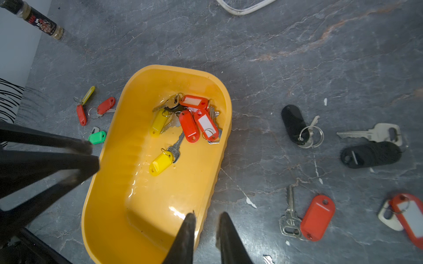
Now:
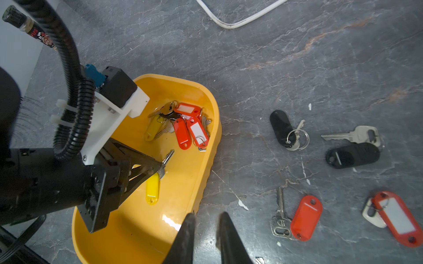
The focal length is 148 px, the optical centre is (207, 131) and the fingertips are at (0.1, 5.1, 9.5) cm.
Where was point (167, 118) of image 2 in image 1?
[172, 112]
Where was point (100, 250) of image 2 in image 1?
[109, 244]
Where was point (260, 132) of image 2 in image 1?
[271, 128]
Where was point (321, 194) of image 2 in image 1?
[334, 194]
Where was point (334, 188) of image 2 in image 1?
[349, 188]
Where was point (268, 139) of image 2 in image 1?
[279, 135]
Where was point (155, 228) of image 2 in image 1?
[166, 225]
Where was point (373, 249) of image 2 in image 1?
[387, 252]
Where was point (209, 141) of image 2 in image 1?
[222, 133]
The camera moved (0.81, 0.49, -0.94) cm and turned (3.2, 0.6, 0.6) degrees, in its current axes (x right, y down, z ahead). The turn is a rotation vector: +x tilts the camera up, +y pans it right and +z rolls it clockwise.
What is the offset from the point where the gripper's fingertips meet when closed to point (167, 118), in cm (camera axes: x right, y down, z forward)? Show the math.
Match in image 1: (172, 112)
Lens distortion: small
Without the rotation = (172, 112) rotated by (-3.2, -0.6, -0.6) degrees = (170, 121)
Disparity in x = 170 - 167 = 3 px, too small to triangulate
Estimated depth ~ 25.7 cm
Right of the camera ~ -6.9 cm
Down from the camera ~ -2.1 cm
Offset = (right, down, depth) - fingertips = (-6.9, -2.1, 25.7) - (0.1, 5.1, 9.5) = (-7.0, -7.2, 16.2) cm
Between the fingers? no
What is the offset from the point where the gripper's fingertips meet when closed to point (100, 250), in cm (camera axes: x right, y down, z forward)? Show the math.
Match in image 1: (109, 244)
Lens distortion: small
Without the rotation = (109, 244) rotated by (-3.2, -0.6, -0.6) degrees = (103, 260)
Disparity in y = 260 - 250 = 10 px
Pixels from centre = 260 - 131 = 129 px
Depth = (focal length * move down - pixels from centre * move ahead) / disparity = (148 * 0.49 - 129 * (-0.94)) / 10 = (72.52 - (-121.26)) / 10 = 193.78 / 10 = 19.4 cm
Right of the camera ~ -14.0 cm
Down from the camera ~ 14.6 cm
Offset = (right, down, depth) - fingertips = (-14.0, 14.6, 19.4) - (0.1, 5.1, 9.5) = (-14.1, 9.5, 9.9) cm
Between the fingers? no
